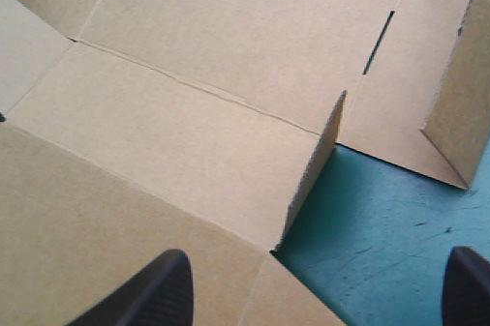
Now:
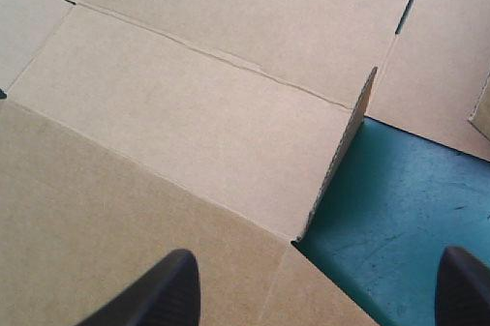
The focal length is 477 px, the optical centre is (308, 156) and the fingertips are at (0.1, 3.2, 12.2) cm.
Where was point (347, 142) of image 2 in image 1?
[320, 161]
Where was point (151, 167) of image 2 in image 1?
[141, 185]
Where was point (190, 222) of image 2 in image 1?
[175, 234]
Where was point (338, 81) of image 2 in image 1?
[313, 113]
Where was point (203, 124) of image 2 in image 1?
[191, 147]
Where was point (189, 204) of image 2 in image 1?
[175, 218]
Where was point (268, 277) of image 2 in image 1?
[248, 285]
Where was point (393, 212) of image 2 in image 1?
[362, 228]
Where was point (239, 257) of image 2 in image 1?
[221, 267]
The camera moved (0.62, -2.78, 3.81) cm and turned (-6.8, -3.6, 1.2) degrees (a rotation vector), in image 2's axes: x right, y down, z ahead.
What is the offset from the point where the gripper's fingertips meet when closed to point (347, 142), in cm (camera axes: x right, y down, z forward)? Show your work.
Match in image 1: (320, 161)
Lens distortion: small
Corrected for the turn = (320, 161) rotated by (6.8, 3.6, -1.2) degrees = (350, 104)
Parallax in y = 104 - 142 = -38 px
Pixels from centre = 104 - 156 = -52 px
Depth = (focal length * move down - pixels from centre * move ahead) / parallax = (477 * (-2.78) - (-52) * 3.81) / (-38) = (-1326.06 - (-198.12)) / (-38) = -1127.94 / (-38) = 29.7 cm
Right of the camera = (x - centre x) * depth / focal length = (347 - 308) * 29.7 / 477 = 2.4 cm
Down from the camera = (y - centre y) * depth / focal length = (142 - 156) * 29.7 / 477 = -0.9 cm
Offset = (right, down, depth) - fingertips = (2.4, -0.9, 29.7) - (0.1, 3.2, 12.2) = (2.3, -4.1, 17.5) cm
Is that point where the fingertips would close? no
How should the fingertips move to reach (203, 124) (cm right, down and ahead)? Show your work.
Match in image 1: (191, 147)
Lens distortion: small
Corrected for the turn = (191, 147) rotated by (6.8, 3.6, -1.2) degrees = (221, 93)
Parallax in y = 93 - 124 = -31 px
Pixels from centre = 93 - 156 = -63 px
Depth = (focal length * move down - pixels from centre * move ahead) / parallax = (477 * (-2.78) - (-63) * 3.81) / (-31) = (-1326.06 - (-240.03)) / (-31) = -1086.03 / (-31) = 35.0 cm
Right of the camera = (x - centre x) * depth / focal length = (203 - 308) * 35.0 / 477 = -7.7 cm
Down from the camera = (y - centre y) * depth / focal length = (124 - 156) * 35.0 / 477 = -2.3 cm
Offset = (right, down, depth) - fingertips = (-7.7, -2.3, 35.0) - (0.1, 3.2, 12.2) = (-7.8, -5.5, 22.8) cm
Is that point where the fingertips would close? no
